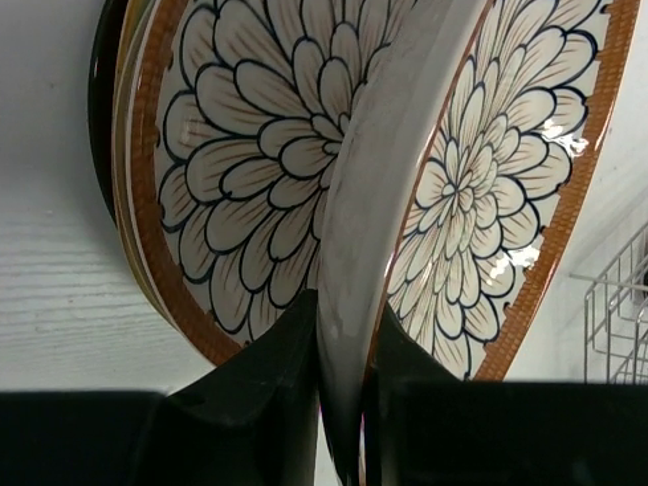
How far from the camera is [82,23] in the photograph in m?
0.19

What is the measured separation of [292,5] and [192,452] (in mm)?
156

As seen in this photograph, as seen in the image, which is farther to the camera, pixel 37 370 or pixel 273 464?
pixel 37 370

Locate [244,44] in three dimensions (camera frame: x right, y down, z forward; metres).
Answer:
(-0.025, -0.063, 0.165)

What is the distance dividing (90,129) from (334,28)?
92 millimetres

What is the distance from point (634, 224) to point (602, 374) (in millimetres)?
199

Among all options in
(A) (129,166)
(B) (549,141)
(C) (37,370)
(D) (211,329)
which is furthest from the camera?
(B) (549,141)

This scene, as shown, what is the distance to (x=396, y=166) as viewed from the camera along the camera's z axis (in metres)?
0.09

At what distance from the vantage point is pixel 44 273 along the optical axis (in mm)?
201

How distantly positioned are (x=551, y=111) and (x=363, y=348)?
0.18 m

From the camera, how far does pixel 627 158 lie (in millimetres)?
505

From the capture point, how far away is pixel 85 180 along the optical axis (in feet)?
0.66

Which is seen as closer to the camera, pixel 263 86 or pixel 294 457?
pixel 294 457

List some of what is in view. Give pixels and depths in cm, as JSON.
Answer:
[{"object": "patterned cream plate", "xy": [498, 171], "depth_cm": 23.6}, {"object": "rack", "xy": [636, 305], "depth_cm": 63.7}]

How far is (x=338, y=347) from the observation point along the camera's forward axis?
0.10 meters

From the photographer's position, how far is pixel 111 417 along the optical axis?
0.03 metres

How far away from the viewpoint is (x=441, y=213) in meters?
0.23

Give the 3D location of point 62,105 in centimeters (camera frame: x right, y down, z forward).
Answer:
(-9.2, -4.9, 18.9)
